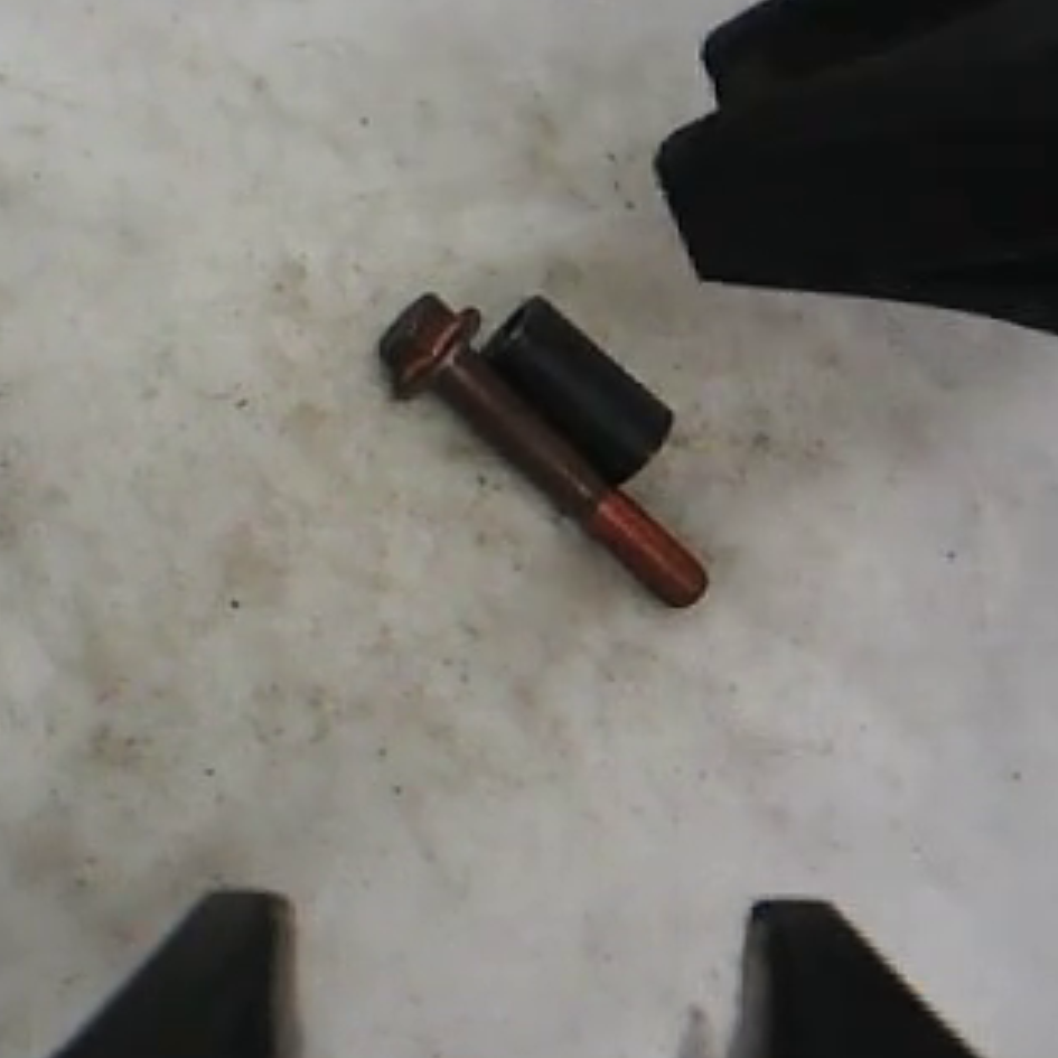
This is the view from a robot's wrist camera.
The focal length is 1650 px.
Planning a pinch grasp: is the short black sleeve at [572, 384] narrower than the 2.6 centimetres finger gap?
Yes.
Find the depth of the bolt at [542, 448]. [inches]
Approx. 11.2 inches.
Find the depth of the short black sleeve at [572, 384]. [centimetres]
Approx. 28.7 centimetres.
